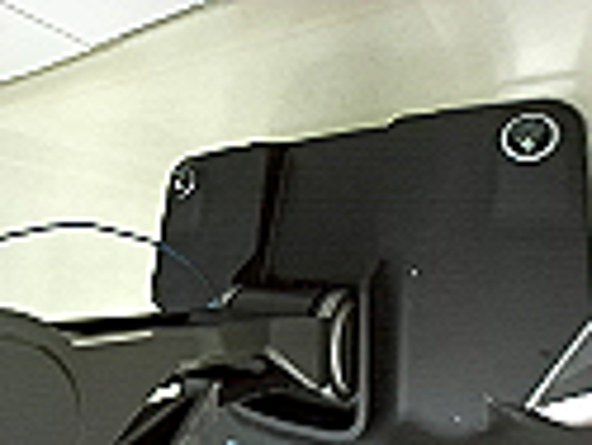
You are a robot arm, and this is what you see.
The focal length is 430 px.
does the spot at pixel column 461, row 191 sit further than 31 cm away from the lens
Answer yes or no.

Yes.

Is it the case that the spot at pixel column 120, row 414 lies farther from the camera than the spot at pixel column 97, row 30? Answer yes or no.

No.

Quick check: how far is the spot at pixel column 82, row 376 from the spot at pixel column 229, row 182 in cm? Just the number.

50.2

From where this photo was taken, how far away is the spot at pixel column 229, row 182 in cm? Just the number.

71.6

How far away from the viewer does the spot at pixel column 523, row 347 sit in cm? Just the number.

44.6

